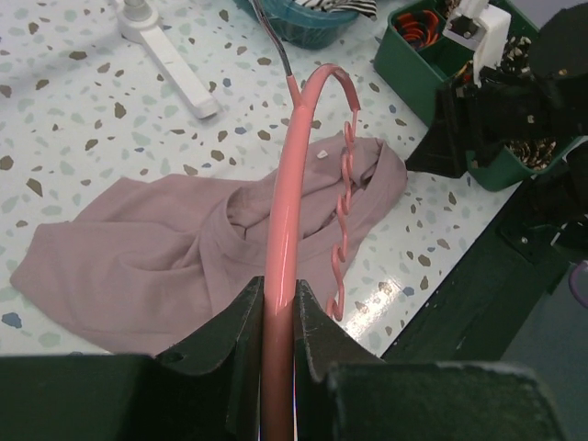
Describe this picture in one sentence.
A black gripper holds a long, curved pink object with a twisted strand hanging from its end, above a speckled white table with a crumpled cloth on it.
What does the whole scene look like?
The camera looks down at a white table with dark speckles, where a crumpled, dull pink cloth is spread out. A black gripper at the bottom holds a long, curved pink object in front of the cloth. Around the table's far side are a white object with a long arm, a teal container and a green bin of assorted items, with another black device at the right.
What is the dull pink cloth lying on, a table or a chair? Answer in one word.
Table
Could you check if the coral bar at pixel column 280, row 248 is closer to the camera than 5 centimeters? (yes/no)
no
